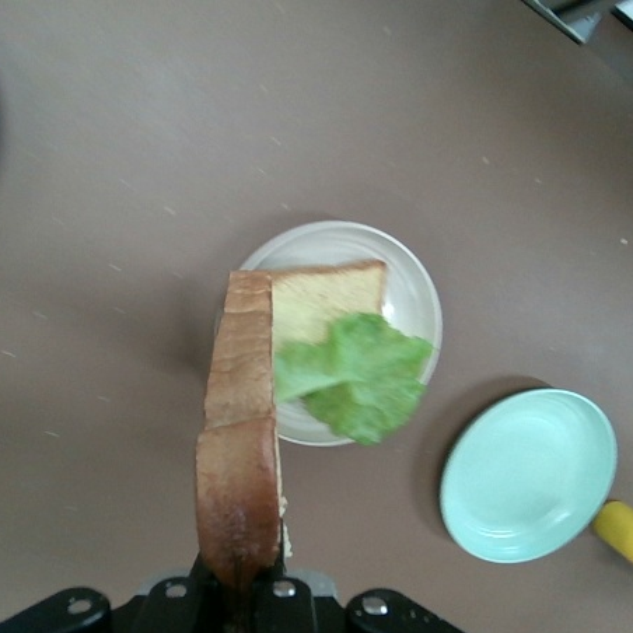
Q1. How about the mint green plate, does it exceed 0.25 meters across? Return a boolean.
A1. False

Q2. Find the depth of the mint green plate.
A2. 0.580 meters.

